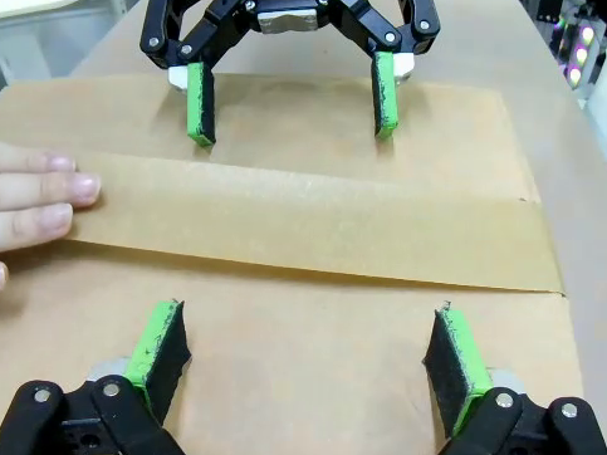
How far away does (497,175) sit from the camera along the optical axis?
0.211 meters

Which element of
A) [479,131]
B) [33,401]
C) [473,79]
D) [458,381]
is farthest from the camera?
[473,79]

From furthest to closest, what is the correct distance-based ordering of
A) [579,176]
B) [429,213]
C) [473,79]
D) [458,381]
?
[473,79] → [579,176] → [429,213] → [458,381]

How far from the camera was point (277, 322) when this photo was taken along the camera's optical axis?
0.165 meters

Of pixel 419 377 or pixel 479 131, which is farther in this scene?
pixel 479 131

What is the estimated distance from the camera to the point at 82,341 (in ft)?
0.521

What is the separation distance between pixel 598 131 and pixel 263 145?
535mm

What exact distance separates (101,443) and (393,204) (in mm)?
146

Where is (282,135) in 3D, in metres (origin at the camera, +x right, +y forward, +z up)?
(-0.011, 0.234, 0.048)

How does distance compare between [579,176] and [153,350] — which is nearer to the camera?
[153,350]

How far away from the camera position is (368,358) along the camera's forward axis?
0.155m

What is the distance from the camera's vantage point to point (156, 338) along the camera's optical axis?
0.383ft

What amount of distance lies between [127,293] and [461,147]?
174mm

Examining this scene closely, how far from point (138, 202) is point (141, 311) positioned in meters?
0.050

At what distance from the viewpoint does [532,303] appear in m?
0.165

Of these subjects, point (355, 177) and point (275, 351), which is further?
point (355, 177)

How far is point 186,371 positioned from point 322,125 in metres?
0.145

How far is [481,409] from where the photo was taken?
0.299ft

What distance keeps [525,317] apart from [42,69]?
1825 mm

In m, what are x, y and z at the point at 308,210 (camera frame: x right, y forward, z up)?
(0.002, 0.191, 0.007)

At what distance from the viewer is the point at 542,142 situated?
39.0 cm

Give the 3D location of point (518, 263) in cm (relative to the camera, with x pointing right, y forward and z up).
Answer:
(9.0, 17.6, -1.6)

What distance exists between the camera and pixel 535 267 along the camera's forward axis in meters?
0.175
